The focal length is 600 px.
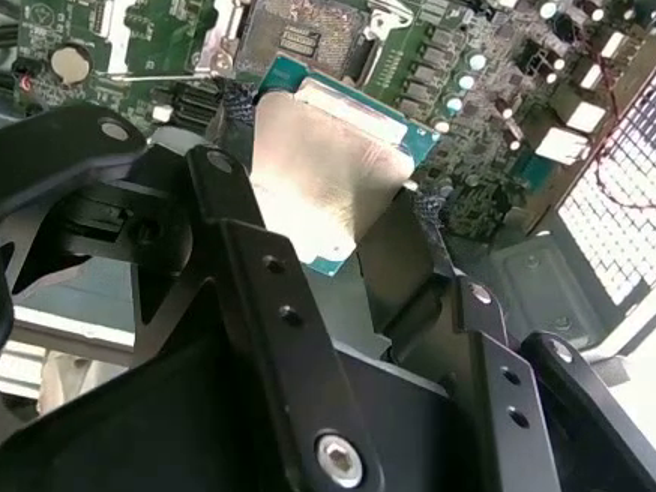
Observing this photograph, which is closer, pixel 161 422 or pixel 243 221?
pixel 161 422

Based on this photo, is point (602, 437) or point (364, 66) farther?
point (364, 66)

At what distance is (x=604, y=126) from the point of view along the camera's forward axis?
31.9cm

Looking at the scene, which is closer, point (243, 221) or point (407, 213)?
point (243, 221)

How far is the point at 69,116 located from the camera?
9.5 cm

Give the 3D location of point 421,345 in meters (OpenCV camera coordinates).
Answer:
(0.017, 0.018, 0.114)

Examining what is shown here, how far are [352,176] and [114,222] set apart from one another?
66 millimetres

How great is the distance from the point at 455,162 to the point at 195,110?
6.12 inches

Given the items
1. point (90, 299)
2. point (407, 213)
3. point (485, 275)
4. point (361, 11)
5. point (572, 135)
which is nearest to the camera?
point (407, 213)

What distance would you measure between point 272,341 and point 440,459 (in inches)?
1.09

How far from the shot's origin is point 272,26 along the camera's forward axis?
0.981 ft

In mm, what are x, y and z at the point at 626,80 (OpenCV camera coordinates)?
(151, -84, 309)

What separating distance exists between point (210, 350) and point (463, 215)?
0.327 m

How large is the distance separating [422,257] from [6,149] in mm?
85

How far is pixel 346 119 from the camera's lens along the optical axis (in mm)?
146

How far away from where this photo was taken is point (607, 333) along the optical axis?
0.275 m

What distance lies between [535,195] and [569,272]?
0.205ft

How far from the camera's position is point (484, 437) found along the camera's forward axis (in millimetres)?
81

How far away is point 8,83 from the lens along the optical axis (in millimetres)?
325

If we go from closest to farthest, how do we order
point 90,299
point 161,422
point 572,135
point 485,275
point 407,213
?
point 161,422
point 407,213
point 90,299
point 572,135
point 485,275

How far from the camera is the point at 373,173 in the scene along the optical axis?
0.491 ft

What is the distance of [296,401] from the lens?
0.219ft

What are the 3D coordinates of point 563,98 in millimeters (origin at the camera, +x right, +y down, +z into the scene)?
(125, -79, 324)
